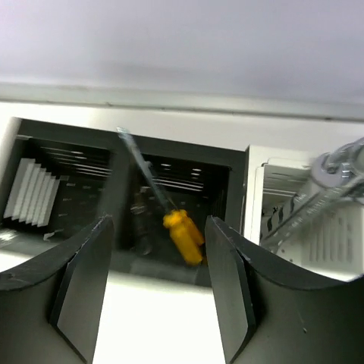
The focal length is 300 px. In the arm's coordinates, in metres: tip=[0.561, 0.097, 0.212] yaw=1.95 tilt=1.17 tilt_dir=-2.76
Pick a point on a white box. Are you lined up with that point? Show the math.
White box: pixel (254, 197)
Going straight down, the gripper lands at: (160, 253)
Error right in the image ≈ 0.075 m
Error up in the image ≈ 0.034 m
Image right, in the arm's axes = (cos(yaw), sin(yaw)) = (cos(1.95), sin(1.95)) = (-0.370, 0.929)
Image up, in the arm's axes = (-sin(yaw), cos(yaw)) = (-0.929, -0.370)
Move = error right × image right + error up × image up = 0.075 × (-0.370, 0.929) + 0.034 × (-0.929, -0.370) = (-0.059, 0.057) m
Target = tip + move = (0.561, 0.097) + (-0.059, 0.057) = (0.502, 0.154) m
Length of the move = √((-0.059)² + 0.057²) = 0.082 m
Lined up (within 0.02 m)? 0.082 ≥ 0.02, so no
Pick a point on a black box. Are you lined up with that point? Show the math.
Black box: pixel (60, 129)
Going straight down, the gripper lands at: (160, 253)
Error right in the image ≈ -0.082 m
Error up in the image ≈ 0.092 m
Image right, in the arm's axes = (cos(yaw), sin(yaw)) = (cos(1.95), sin(1.95)) = (-0.370, 0.929)
Image up, in the arm's axes = (-sin(yaw), cos(yaw)) = (-0.929, -0.370)
Move = error right × image right + error up × image up = -0.082 × (-0.370, 0.929) + 0.092 × (-0.929, -0.370) = (-0.055, -0.110) m
Target = tip + move = (0.561, 0.097) + (-0.055, -0.110) = (0.506, -0.013) m
Length of the move = √((-0.055)² + (-0.110)²) = 0.123 m
Lined up (within 0.02 m)? 0.123 ≥ 0.02, so no
